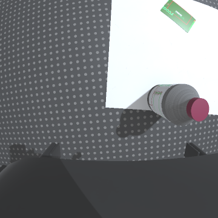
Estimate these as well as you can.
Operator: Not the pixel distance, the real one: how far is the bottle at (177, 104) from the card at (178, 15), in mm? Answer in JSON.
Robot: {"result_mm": 253}
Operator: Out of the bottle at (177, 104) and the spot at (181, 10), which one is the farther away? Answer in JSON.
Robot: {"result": "spot at (181, 10)"}
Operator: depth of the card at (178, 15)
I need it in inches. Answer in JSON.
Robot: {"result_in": 11.5}
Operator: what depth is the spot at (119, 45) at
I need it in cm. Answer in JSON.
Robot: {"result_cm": 30.6}
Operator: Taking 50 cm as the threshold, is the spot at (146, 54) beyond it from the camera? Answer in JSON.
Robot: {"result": false}
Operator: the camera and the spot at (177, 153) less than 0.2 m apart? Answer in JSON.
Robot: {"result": false}
